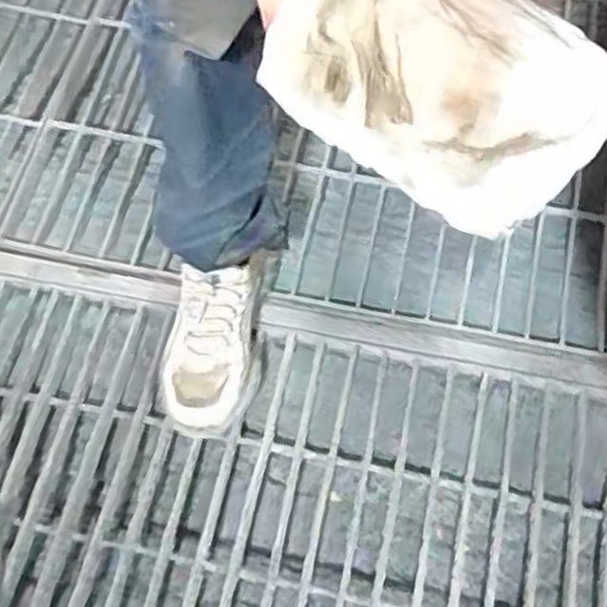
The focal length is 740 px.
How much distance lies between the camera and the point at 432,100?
1.182 feet

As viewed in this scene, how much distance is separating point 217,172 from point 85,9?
0.61m

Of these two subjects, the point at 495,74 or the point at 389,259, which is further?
the point at 389,259

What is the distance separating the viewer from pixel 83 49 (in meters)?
1.11

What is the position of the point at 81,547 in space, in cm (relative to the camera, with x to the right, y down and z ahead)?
(-24.4, 26.9, 87.9)

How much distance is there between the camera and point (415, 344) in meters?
0.89

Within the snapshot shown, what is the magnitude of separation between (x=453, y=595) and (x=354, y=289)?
36.0 centimetres

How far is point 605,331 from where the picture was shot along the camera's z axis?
0.88 meters

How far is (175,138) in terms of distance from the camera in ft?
2.26

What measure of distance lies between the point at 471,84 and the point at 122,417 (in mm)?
686

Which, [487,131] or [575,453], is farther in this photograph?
[575,453]

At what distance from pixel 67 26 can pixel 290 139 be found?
41.5 cm

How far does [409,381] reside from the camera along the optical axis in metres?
0.88

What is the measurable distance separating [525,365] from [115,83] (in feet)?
2.32

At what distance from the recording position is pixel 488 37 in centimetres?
34.5

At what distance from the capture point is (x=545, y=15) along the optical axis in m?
0.34

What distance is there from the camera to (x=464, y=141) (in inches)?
13.99

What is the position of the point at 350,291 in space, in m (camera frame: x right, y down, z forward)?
(0.060, -0.016, 0.920)

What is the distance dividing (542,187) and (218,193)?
41.4cm

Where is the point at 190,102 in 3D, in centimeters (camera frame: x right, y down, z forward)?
(-9.6, -17.3, 63.0)

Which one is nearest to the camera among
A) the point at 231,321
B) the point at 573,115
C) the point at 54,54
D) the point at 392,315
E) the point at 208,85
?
the point at 573,115

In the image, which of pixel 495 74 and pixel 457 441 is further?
pixel 457 441

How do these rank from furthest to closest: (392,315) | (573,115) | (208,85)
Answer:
1. (392,315)
2. (208,85)
3. (573,115)
